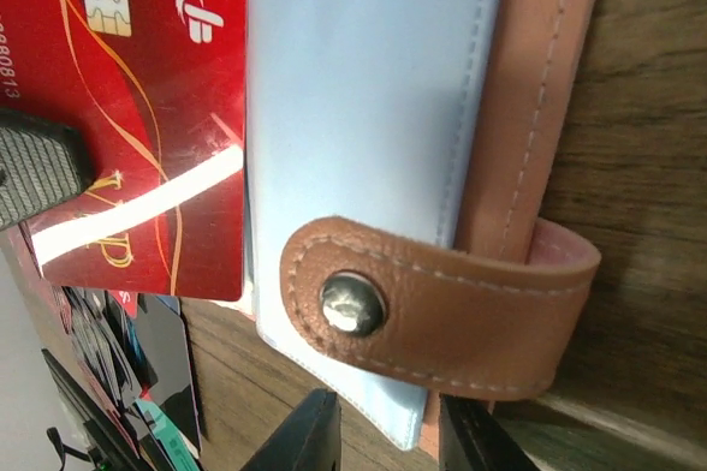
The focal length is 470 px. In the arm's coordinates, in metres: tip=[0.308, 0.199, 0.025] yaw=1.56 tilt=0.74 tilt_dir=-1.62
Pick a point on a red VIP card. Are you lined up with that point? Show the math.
Red VIP card: pixel (122, 49)
Where the gripper would land if lowered straight down: (399, 409)
Gap right in the image: about -0.063 m
Gap up in the image: about 0.069 m
Image right, in the arm's axes = (cos(yaw), sin(yaw)) = (cos(1.56), sin(1.56)) = (0.011, 1.000)
Image up, in the arm's axes = (-sin(yaw), cos(yaw)) = (-1.000, 0.011)
Move = gap right * image right + gap up * image up = -0.063 * (0.011, 1.000) + 0.069 * (-1.000, 0.011) = (-0.070, -0.062) m
Goal = tip + move = (0.308, 0.199) + (-0.070, -0.062) = (0.238, 0.137) m
Distance to move = sqrt((-0.070)^2 + (-0.062)^2) = 0.094 m
Lined up (within 0.02 m)? 0.094 >= 0.02, so no
